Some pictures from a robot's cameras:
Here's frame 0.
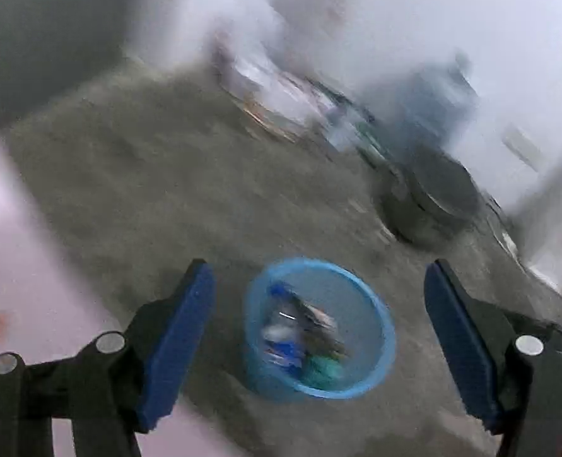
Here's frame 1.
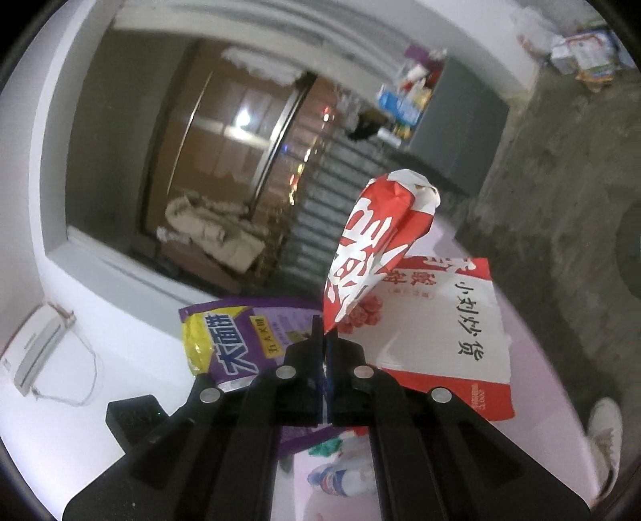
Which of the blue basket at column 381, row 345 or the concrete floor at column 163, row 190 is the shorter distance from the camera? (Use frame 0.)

blue basket

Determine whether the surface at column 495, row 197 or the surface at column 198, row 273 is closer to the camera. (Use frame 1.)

surface at column 495, row 197

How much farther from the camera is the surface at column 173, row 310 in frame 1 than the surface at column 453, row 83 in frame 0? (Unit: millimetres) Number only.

183

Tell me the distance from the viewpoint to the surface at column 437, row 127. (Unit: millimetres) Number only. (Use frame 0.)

1166

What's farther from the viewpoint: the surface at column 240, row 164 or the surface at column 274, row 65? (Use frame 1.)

surface at column 240, row 164

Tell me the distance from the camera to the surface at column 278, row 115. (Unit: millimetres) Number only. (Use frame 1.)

1895

